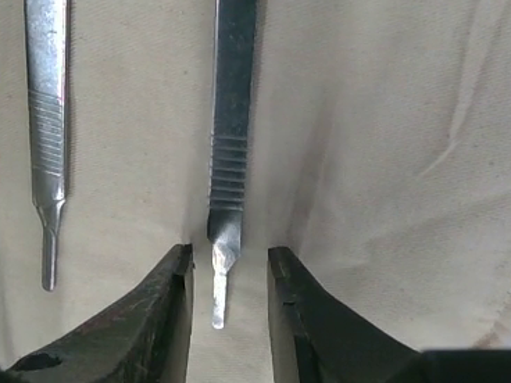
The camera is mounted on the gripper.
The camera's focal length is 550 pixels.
The flat metal handle at (x=235, y=47) lies ahead of the gripper tips, along the gripper axis, by 2 cm.
